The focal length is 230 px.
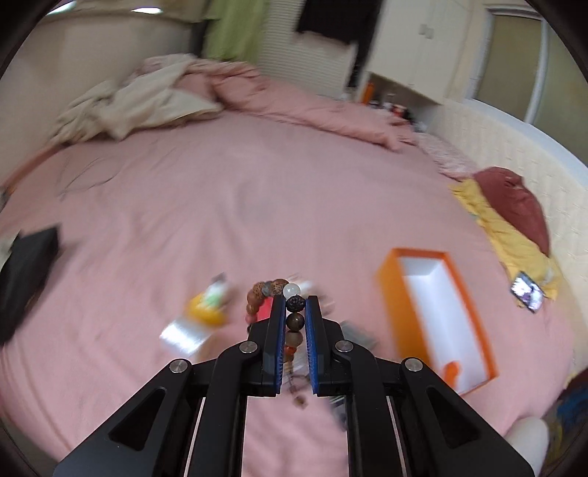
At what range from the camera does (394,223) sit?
48.8cm

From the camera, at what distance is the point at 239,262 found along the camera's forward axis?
1.050 feet

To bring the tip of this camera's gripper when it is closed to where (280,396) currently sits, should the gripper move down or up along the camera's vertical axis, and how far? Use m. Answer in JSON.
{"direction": "down", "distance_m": 0.127}

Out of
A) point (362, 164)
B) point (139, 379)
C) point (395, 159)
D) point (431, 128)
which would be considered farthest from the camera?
point (431, 128)

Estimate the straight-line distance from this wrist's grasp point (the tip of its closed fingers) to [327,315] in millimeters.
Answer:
177

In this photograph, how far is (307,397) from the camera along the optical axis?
208 mm

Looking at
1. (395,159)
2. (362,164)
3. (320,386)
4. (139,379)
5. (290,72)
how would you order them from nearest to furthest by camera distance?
(320,386) < (139,379) < (362,164) < (395,159) < (290,72)

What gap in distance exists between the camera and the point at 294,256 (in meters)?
0.354

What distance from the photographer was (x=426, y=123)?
1422mm

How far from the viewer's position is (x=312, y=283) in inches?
12.70

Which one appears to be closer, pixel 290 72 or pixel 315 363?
pixel 315 363

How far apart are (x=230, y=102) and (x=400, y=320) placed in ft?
3.574

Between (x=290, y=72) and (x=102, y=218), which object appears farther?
(x=290, y=72)

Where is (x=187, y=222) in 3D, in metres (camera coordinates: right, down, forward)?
(-0.175, -0.040, 0.351)

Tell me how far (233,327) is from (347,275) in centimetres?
19.2

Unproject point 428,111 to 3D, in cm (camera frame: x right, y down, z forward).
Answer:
(113.6, -111.5, 137.1)

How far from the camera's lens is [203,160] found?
0.513m

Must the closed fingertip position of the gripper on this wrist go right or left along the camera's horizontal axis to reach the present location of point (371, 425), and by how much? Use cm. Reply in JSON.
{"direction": "right", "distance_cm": 2.0}

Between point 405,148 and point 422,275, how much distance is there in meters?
1.008

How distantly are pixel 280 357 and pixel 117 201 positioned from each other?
45.6 cm

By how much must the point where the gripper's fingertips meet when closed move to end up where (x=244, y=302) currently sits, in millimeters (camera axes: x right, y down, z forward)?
(-60, 37, 147)

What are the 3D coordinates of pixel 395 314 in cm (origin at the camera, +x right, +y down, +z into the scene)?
(15.1, 9.9, 29.3)

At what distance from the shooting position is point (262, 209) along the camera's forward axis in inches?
16.52

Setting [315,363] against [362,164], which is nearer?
[315,363]

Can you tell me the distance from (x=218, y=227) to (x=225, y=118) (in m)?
0.688

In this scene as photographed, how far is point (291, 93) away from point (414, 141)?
2.685ft

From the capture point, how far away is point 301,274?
0.331 m
